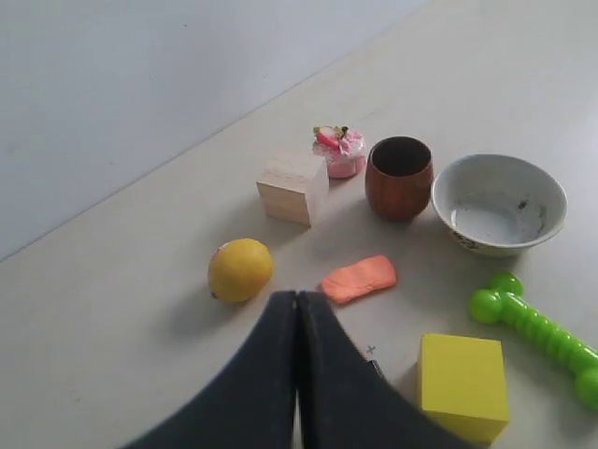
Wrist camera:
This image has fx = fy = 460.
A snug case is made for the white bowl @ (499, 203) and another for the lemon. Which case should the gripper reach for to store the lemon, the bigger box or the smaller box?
the smaller box
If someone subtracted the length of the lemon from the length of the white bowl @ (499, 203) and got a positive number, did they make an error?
no
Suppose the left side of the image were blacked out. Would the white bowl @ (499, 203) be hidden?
no
